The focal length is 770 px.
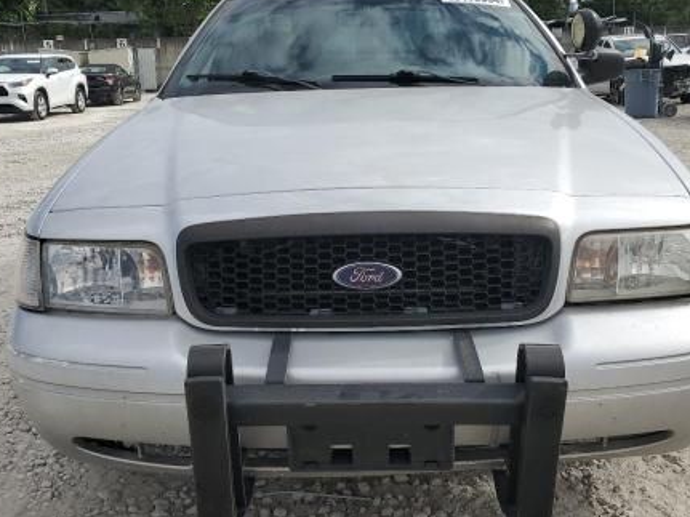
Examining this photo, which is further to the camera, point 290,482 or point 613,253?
point 290,482

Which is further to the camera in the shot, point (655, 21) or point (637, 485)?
point (655, 21)

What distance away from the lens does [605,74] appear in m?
3.57

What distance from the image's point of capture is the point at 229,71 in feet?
10.3

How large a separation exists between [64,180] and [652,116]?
13738 mm

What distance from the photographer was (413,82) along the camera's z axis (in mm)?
2978

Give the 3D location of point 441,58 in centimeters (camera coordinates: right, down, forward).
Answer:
(39, -81, 310)

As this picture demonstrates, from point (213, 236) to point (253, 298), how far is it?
7.1 inches

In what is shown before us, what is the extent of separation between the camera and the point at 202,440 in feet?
5.50

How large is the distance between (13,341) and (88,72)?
25.5m

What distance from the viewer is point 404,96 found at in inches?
108

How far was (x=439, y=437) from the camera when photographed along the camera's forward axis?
5.48 feet

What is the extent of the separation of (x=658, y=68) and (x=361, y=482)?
43.4ft

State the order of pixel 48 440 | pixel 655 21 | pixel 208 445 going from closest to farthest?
pixel 208 445
pixel 48 440
pixel 655 21

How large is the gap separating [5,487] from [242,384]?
1332mm

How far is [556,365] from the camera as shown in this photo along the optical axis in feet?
5.39

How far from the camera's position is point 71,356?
1.84 m

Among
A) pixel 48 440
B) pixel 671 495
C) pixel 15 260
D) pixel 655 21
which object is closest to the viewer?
pixel 48 440

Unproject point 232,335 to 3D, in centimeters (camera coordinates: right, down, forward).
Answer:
(-27, 18, 185)

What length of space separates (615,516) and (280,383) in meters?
1.26

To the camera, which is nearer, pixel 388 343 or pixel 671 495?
pixel 388 343

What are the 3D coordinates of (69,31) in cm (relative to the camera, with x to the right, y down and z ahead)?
(-1995, -1647, 5639)

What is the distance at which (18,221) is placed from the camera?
22.1 feet
